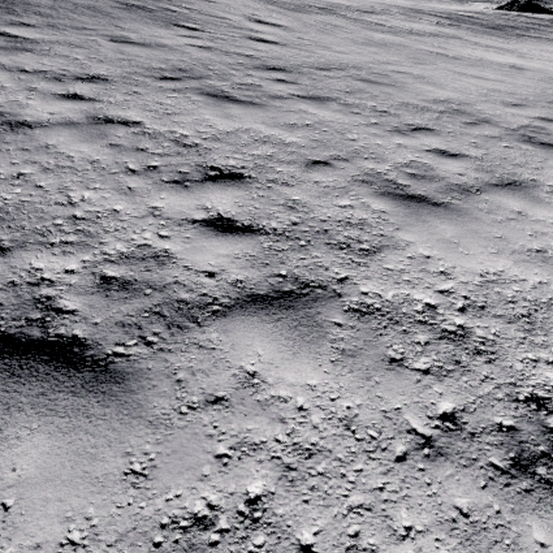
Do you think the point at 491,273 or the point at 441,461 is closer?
the point at 441,461

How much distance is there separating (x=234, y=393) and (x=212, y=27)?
1283cm

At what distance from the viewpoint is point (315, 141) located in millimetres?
6150

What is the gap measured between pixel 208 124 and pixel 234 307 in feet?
12.8

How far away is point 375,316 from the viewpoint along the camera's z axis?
3.33 m

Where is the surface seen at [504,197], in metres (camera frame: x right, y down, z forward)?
(3.05, -1.07, 5.28)

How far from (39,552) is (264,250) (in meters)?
2.59

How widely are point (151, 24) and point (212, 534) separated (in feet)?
42.6

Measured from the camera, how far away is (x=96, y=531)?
6.92ft

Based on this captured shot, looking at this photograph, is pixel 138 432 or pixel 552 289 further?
pixel 552 289

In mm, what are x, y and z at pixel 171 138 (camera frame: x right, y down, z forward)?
(-1415, -1893, 5680)

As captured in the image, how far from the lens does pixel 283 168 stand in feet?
17.4

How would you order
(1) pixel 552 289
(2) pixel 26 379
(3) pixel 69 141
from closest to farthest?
(2) pixel 26 379 → (1) pixel 552 289 → (3) pixel 69 141

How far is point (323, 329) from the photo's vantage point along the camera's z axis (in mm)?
3197

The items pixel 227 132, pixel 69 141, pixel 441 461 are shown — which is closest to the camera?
pixel 441 461

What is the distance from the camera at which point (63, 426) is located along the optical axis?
8.22 feet

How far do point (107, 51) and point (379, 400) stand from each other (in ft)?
30.2

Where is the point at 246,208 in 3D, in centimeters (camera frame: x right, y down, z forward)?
(-31, -74, 448)

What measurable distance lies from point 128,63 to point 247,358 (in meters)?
7.73

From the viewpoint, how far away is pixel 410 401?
2.75 m

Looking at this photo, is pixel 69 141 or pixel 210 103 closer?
pixel 69 141

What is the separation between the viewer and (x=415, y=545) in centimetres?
211

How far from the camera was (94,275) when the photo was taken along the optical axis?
3.46 m
